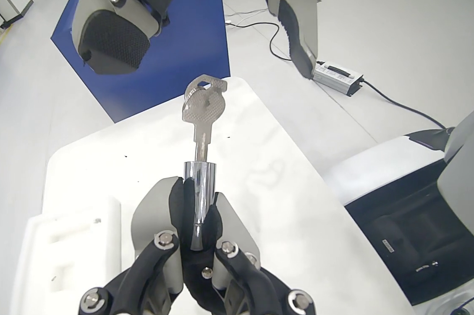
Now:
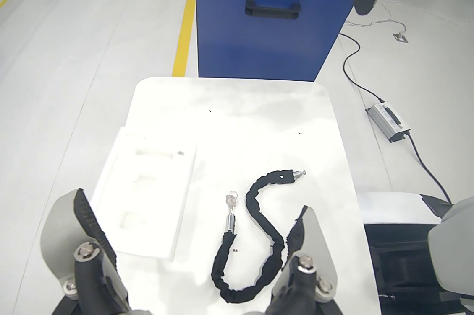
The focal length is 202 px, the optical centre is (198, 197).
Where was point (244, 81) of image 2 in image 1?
[154, 109]
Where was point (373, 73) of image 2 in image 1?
hidden
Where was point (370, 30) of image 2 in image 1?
hidden
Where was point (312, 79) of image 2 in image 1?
[228, 74]
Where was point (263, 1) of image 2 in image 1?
hidden
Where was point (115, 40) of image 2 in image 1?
[56, 121]
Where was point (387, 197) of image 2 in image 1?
[371, 154]
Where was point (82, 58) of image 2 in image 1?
[31, 149]
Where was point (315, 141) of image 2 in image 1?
[249, 137]
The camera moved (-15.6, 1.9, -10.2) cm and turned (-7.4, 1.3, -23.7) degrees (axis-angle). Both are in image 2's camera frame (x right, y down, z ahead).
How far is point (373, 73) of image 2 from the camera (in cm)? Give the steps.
Same point in image 1: hidden, so can't triangulate
Depth by eye ≈ 148.5 cm
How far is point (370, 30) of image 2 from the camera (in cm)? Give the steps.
Same point in image 1: hidden, so can't triangulate
Depth by eye ≈ 170.5 cm
